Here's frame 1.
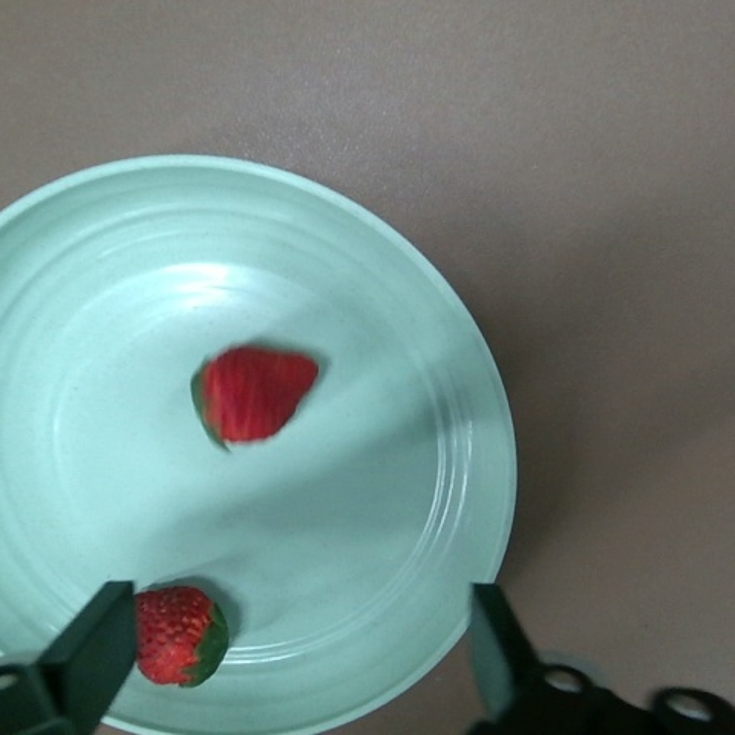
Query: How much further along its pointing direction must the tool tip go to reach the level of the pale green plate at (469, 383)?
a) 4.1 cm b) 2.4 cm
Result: b
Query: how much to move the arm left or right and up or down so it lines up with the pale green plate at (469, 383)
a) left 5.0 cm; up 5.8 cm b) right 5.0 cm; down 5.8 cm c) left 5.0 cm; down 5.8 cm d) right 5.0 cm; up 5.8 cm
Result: d
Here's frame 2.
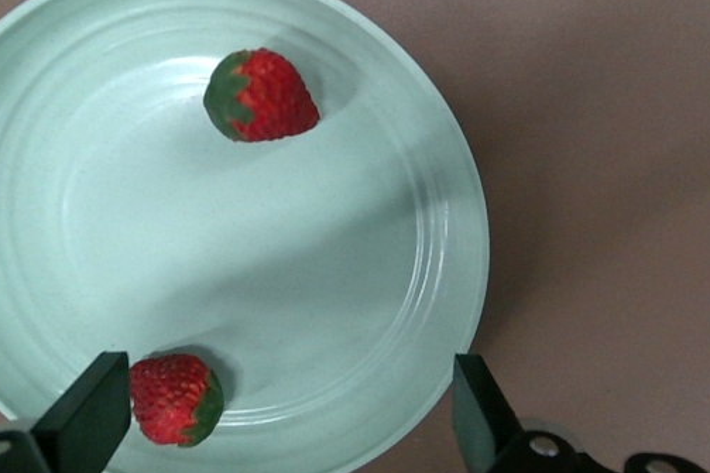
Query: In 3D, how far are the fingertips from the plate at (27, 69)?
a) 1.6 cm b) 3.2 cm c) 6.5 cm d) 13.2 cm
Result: d
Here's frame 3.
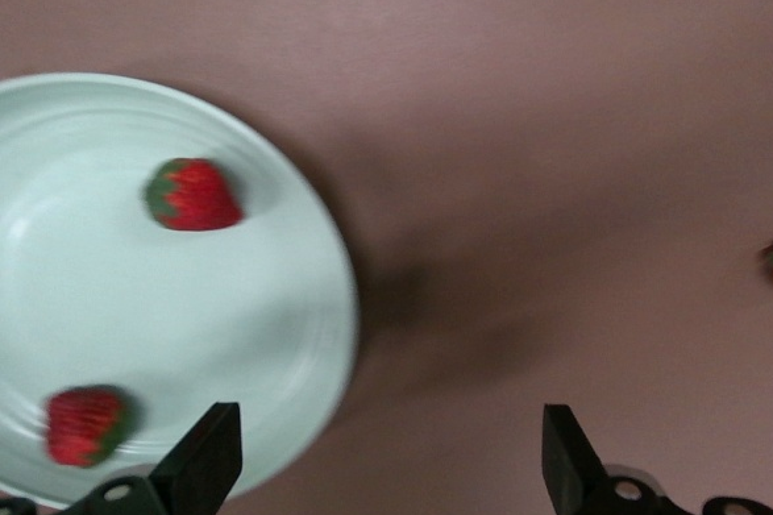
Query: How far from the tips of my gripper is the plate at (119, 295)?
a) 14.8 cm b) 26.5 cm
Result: a
